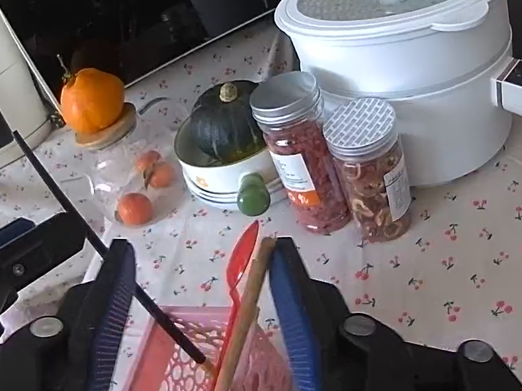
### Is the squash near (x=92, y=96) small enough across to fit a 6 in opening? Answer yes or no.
yes

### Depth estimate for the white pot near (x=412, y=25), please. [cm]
24.9

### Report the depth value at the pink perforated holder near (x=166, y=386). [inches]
9.2

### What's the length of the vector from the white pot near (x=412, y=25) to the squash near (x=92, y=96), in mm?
328

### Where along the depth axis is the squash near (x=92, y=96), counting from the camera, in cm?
43.6

